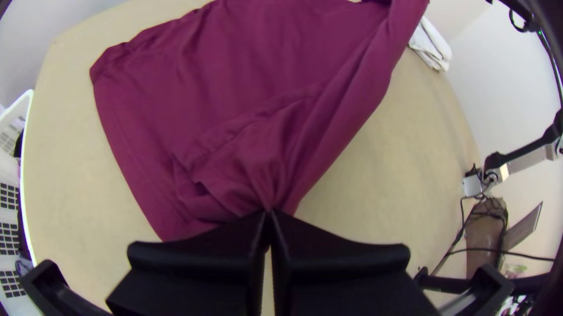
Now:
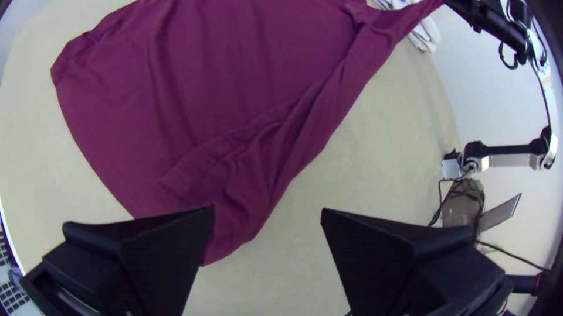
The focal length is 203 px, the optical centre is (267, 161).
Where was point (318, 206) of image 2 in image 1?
[340, 220]
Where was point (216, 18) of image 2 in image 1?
[242, 40]
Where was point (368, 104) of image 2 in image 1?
[387, 122]
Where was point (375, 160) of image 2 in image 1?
[396, 176]
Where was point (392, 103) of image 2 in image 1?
[410, 121]
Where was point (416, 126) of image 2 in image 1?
[435, 144]
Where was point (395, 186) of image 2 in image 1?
[417, 204]
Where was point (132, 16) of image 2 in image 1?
[164, 33]
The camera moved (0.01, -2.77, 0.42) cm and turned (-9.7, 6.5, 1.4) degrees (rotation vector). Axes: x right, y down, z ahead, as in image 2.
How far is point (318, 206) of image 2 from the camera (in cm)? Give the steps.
Same point in image 1: (340, 220)
Lens distortion: too large to triangulate
Depth ~ 24.9 cm
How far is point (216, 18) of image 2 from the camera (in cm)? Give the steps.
Same point in image 1: (242, 40)
Lens distortion: too large to triangulate
Depth ~ 21.3 cm
